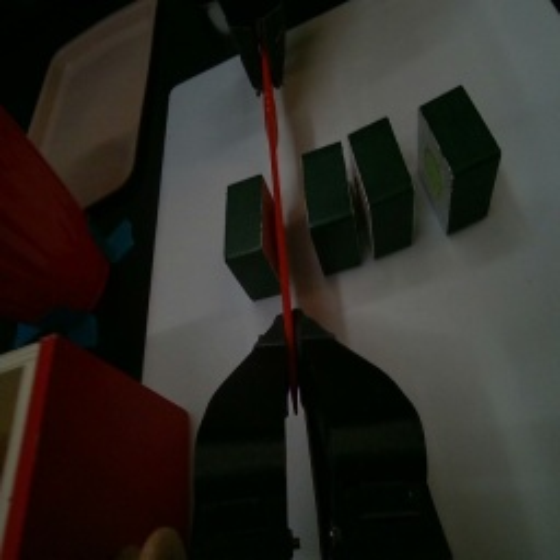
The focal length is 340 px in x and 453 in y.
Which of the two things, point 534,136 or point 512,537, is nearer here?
point 512,537

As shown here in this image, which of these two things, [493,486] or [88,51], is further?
[88,51]

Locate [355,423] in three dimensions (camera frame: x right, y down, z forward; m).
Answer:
(0.017, 0.023, 0.075)

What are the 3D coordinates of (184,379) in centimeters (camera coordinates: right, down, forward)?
(-5.1, 3.8, 18.0)

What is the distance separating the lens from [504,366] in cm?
13.4

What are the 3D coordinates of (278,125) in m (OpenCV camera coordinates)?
(0.000, -0.081, 0.227)

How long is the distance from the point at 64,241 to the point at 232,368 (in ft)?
0.387

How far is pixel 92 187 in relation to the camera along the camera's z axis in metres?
0.266

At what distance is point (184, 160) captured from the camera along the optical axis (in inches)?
9.68

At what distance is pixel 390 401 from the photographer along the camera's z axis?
0.079 meters

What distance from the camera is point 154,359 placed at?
0.626 feet

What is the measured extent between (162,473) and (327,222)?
0.103 meters

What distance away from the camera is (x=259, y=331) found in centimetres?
17.6

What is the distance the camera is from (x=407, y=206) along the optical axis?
0.145 m

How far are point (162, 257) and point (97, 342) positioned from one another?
5.7 cm

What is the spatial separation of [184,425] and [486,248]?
0.506 ft

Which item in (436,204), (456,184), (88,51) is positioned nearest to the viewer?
(456,184)

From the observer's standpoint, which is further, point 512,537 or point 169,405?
point 169,405

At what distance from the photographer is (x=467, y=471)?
0.125 m

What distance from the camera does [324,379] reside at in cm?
9.0

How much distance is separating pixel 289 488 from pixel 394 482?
81mm

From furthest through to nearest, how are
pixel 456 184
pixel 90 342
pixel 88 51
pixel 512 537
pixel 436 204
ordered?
pixel 88 51 → pixel 90 342 → pixel 436 204 → pixel 456 184 → pixel 512 537

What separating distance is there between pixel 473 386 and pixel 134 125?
277 mm
